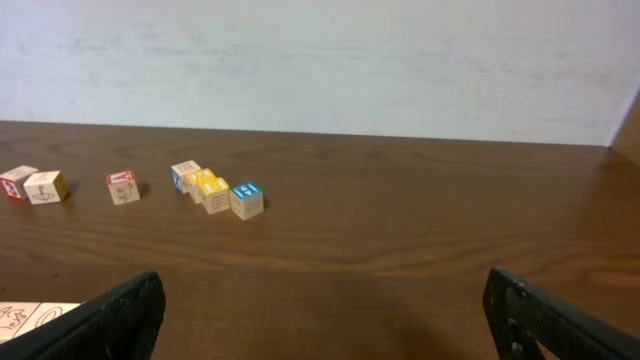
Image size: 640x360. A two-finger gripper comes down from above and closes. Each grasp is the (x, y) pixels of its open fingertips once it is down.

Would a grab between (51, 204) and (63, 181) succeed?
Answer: Yes

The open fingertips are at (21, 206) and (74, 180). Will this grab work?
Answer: Yes

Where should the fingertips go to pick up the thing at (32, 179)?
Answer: [[18, 202], [77, 184]]

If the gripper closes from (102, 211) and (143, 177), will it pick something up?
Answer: Yes

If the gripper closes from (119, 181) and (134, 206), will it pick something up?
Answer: Yes

